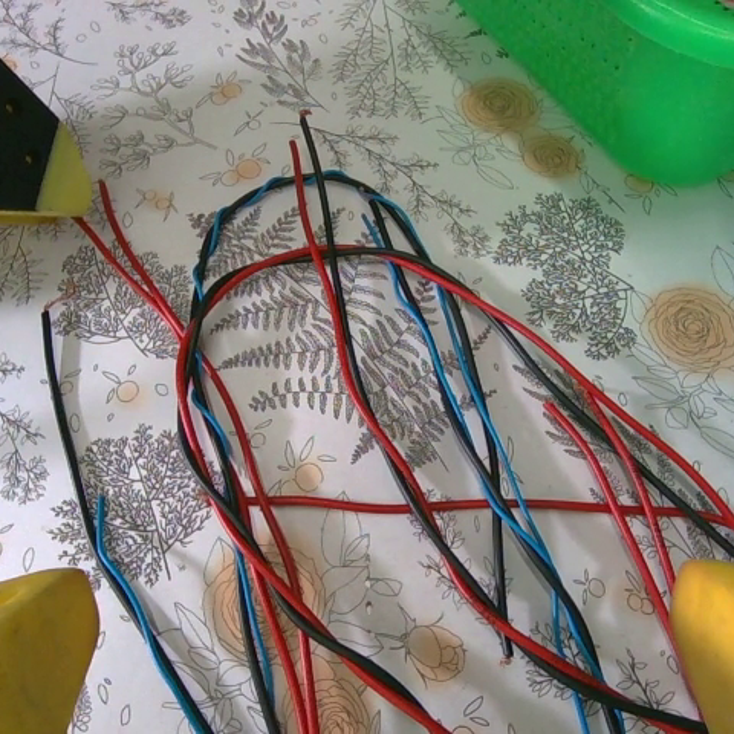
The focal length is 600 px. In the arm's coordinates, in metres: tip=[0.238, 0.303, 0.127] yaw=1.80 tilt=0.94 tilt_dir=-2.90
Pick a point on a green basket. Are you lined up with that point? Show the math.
Green basket: at (687, 87)
Spot straight below the gripper: (390, 643)
Error right in the image ~ 0.110 m
Error up in the image ~ 0.171 m
Image right, in the arm's axes = (cos(yaw), sin(yaw)) = (cos(1.80), sin(1.80)) = (-0.227, 0.974)
Image up, in the arm's axes = (-sin(yaw), cos(yaw)) = (-0.974, -0.227)
Move = error right * image right + error up * image up = 0.110 * (-0.227, 0.974) + 0.171 * (-0.974, -0.227) = (-0.192, 0.068) m
Target = tip + move = (0.238, 0.303) + (-0.192, 0.068) = (0.046, 0.371) m
Length of the move = sqrt((-0.192)**2 + 0.068**2) = 0.204 m
Lined up (within 0.02 m)? 0.204 >= 0.02, so no
